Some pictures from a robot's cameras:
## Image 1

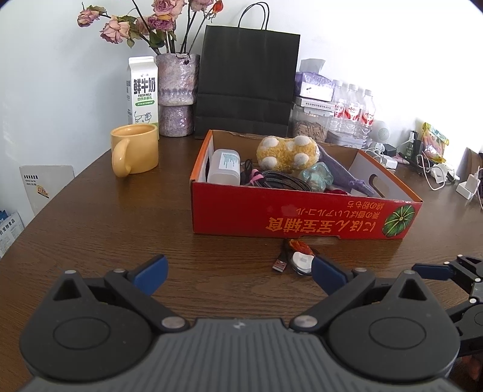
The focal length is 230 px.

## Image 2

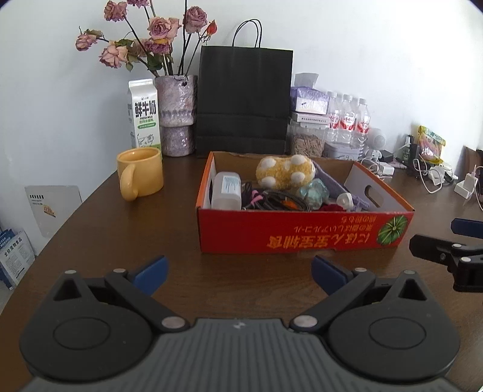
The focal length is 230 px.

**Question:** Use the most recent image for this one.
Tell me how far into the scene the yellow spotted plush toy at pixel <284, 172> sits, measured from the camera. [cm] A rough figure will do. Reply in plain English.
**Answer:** From the lens, the yellow spotted plush toy at pixel <284, 172> is about 37 cm away.

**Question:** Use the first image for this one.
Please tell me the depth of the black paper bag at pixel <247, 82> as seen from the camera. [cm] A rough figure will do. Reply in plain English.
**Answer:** The black paper bag at pixel <247, 82> is at a depth of 53 cm.

